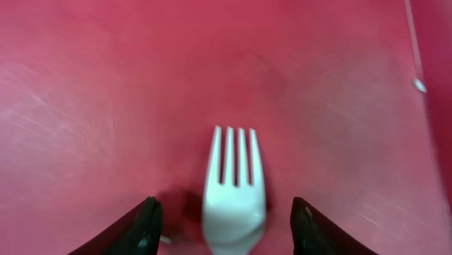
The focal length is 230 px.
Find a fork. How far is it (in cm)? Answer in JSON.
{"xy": [233, 202], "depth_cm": 9.2}
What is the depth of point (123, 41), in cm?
9.3
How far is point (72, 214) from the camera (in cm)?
9.3
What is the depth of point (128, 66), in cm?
9.4
